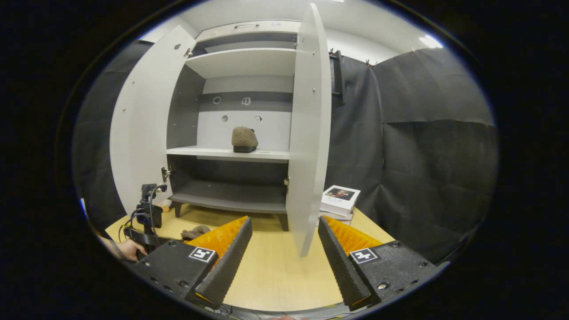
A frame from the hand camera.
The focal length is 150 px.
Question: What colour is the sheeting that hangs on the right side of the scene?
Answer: Black or dark grey

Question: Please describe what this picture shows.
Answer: The picture shows a fisheye view of a pale cabinet with its doors open and a brownish object on one of its shelves, with a pair of gripper fingers in the foreground and dark sheeting in the background.

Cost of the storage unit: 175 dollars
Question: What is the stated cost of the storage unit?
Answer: The stated cost of the storage unit is 175 dollars.

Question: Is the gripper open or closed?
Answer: The gripper is open.

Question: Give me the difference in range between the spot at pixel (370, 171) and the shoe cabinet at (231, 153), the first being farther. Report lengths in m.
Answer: 0.547 meters farther.

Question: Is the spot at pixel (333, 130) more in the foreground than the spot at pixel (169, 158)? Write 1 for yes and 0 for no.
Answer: 0

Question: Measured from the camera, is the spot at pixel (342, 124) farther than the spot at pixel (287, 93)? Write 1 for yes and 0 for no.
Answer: 1

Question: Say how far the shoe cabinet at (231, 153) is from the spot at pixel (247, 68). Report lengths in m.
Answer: Roughly 0.462 meters.

